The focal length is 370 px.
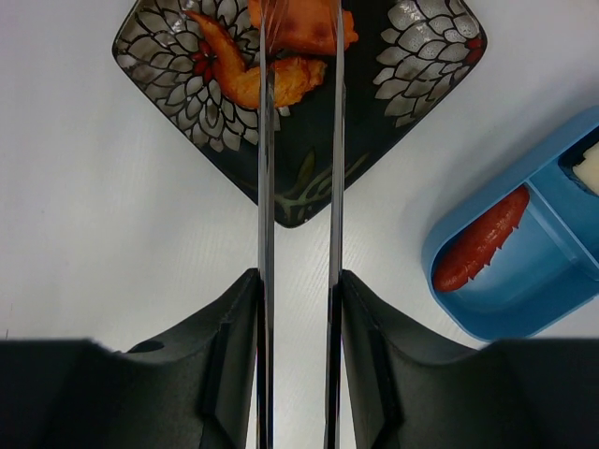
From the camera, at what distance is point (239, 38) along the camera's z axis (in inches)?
10.27

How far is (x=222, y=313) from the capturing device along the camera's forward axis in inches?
3.77

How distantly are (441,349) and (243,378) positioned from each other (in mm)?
60

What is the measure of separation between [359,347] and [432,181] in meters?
0.216

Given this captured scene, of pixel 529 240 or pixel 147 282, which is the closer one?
pixel 529 240

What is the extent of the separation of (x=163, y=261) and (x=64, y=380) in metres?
0.320

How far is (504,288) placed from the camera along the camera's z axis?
29.6 cm

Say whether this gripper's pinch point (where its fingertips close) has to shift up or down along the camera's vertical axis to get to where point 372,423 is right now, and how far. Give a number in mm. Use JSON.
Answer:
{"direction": "down", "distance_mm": 23}

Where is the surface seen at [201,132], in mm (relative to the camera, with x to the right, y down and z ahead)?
(-77, -73, 276)

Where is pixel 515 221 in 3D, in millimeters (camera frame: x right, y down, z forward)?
(149, -5, 255)

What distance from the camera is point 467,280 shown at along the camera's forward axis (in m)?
0.271

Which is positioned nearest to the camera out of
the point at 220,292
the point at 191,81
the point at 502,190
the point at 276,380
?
the point at 502,190

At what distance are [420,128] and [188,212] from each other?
201 millimetres

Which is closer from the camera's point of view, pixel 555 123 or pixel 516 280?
pixel 555 123

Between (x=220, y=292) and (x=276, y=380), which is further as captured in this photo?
(x=276, y=380)

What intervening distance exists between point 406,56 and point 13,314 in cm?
44.3

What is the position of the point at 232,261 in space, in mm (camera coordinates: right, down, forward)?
(-63, 29, 325)

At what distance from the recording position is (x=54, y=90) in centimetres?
29.8

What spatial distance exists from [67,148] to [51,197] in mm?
52

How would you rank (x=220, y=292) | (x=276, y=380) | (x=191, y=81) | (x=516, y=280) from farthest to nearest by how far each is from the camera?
(x=276, y=380)
(x=220, y=292)
(x=516, y=280)
(x=191, y=81)

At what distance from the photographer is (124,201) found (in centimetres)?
32.1

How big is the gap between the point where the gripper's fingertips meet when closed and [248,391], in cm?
5.0

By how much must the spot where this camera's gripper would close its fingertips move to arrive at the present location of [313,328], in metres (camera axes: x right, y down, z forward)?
(0.011, 0.072, 0.187)

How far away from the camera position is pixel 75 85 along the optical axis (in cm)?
29.4

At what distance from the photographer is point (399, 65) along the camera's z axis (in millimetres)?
251

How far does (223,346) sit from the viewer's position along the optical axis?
0.079 meters

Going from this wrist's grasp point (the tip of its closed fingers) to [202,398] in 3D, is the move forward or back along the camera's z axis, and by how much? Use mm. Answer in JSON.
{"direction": "back", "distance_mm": 86}
